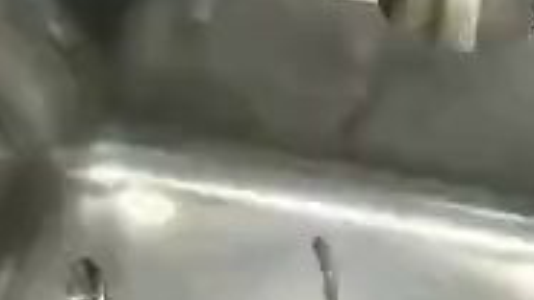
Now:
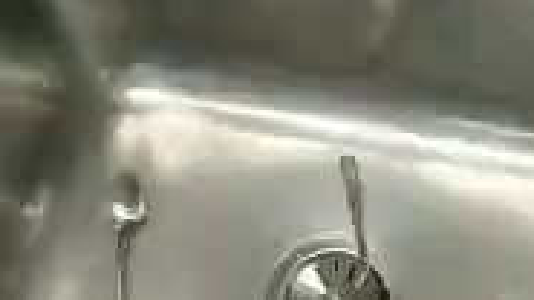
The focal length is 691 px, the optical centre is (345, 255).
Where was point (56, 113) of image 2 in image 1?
[6, 194]
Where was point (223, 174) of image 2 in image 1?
[189, 257]
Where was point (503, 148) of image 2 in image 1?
[485, 229]
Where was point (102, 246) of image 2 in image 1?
out of view
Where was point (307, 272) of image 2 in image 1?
out of view
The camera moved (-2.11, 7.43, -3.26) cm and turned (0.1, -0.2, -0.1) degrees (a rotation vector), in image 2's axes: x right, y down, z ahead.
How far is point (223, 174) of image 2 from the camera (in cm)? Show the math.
Match in image 1: (189, 257)
Lens distortion: small
With the camera's turn undone = (189, 257) rotated by (-0.1, 0.2, 0.1) degrees = (192, 258)
Disparity in y = 258 - 174 = 84 px
Pixels from centre = 258 - 255 = 3 px
Depth = (focal length × move down - pixels from centre × move ahead) / disparity = (691 × 7.43 - 3 × (-3.26)) / 84 = (5134.13 - (-9.78)) / 84 = 5143.91 / 84 = 61.2 cm
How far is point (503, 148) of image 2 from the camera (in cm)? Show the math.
Match in image 1: (485, 229)
Lens distortion: small
With the camera's turn undone = (485, 229) rotated by (-0.1, 0.2, 0.1) degrees = (488, 230)
Disparity in y = 230 - 148 = 82 px
Pixels from centre = 230 - 255 = -25 px
Depth = (focal length × move down - pixels from centre × move ahead) / disparity = (691 × 7.43 - (-25) × (-3.26)) / 82 = (5134.13 - 81.5) / 82 = 5052.63 / 82 = 61.6 cm
